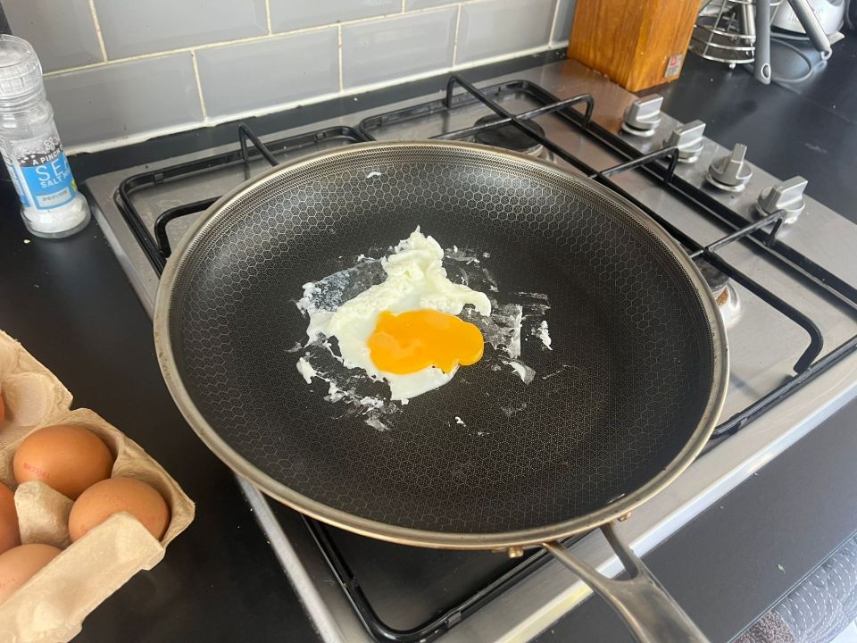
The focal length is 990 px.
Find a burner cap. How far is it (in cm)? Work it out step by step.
Position in the image: (509, 136)
Endpoints: (475, 123), (541, 145)
Span in pixels = √((541 − 475)² + (145 − 123)²) = 70 px
Physical span ≈ 5.2 cm
Distance from the camera = focal length × physical span ÷ span in pixels = 990 × 5.2 ÷ 70 = 73.5 cm
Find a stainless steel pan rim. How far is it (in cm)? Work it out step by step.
Position in the image: (421, 534)
Endpoints: (158, 346), (711, 422)
Span in pixels = √((711 − 158)² + (422 − 346)²) = 558 px
Physical span ≈ 26.5 cm
Distance from the camera = focal length × physical span ÷ span in pixels = 990 × 26.5 ÷ 558 = 47.0 cm
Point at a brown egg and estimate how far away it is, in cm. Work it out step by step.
Position in the image: (62, 459)
Endpoints: (14, 457), (112, 461)
Span in pixels = √((112 − 14)² + (461 − 457)²) = 98 px
Physical span ≈ 4.9 cm
Distance from the camera = focal length × physical span ÷ span in pixels = 990 × 4.9 ÷ 98 = 49.5 cm
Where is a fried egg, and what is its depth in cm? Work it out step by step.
Position in the image: (407, 322)
Endpoints: (298, 369), (480, 292)
Span in pixels = √((480 − 298)² + (369 − 292)²) = 198 px
Physical span ≈ 11.7 cm
Distance from the camera = focal length × physical span ÷ span in pixels = 990 × 11.7 ÷ 198 = 58.5 cm
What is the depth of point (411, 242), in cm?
63.4
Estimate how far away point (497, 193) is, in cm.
65.5
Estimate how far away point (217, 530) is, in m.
0.512
